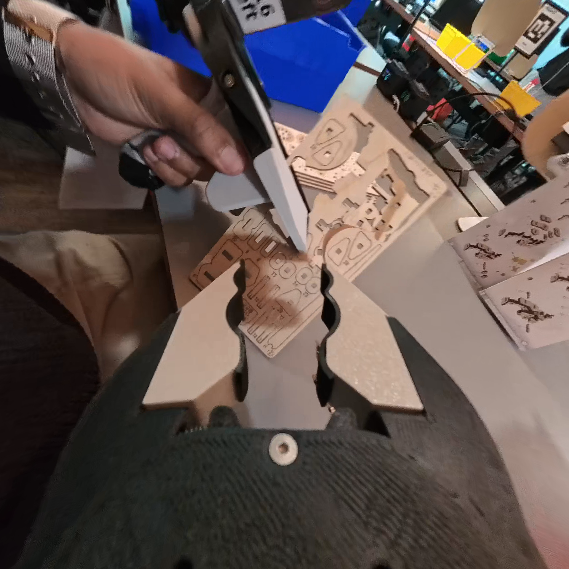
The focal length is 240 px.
**The point at [30, 209] is less than 2 meters from camera, true?
Options: Yes | No**
Yes

**Checking: how far is the point at [31, 321] from my camera right now?
Options: 0.249 meters | 0.413 meters | 0.684 meters | 0.150 meters**
0.150 meters

**Which is closer to where the photo was taken from, the point at [432, 127] or the point at [109, 9]?
Options: the point at [109, 9] | the point at [432, 127]**
the point at [109, 9]

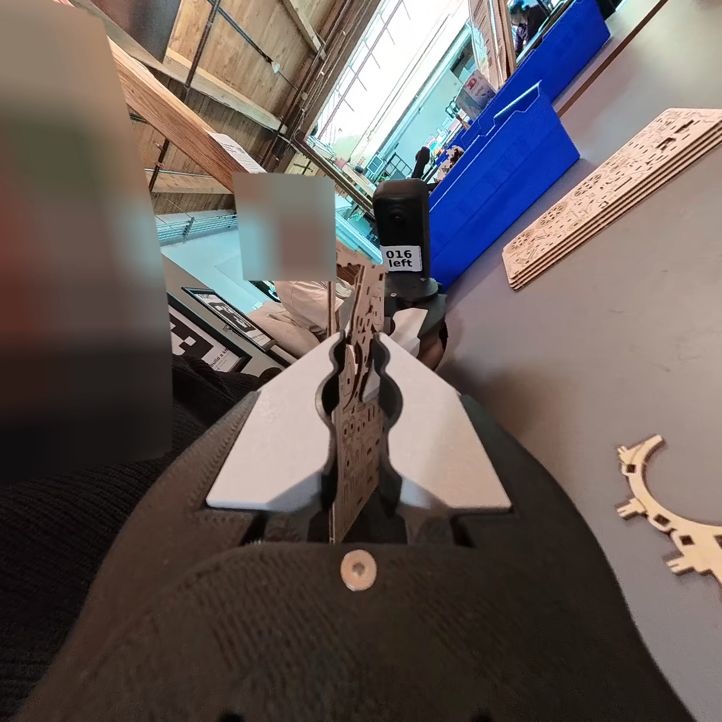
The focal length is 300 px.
**The point at [342, 485] is less than 0.32 meters from camera, true?
Options: No | Yes**
Yes

**Checking: how far is the point at [521, 11] from my camera right now?
Options: 1.637 meters | 3.444 meters**
3.444 meters

**Which is closer to where the photo was taken from, the point at [250, 92] or the point at [274, 472]?
Options: the point at [250, 92] | the point at [274, 472]**
the point at [274, 472]

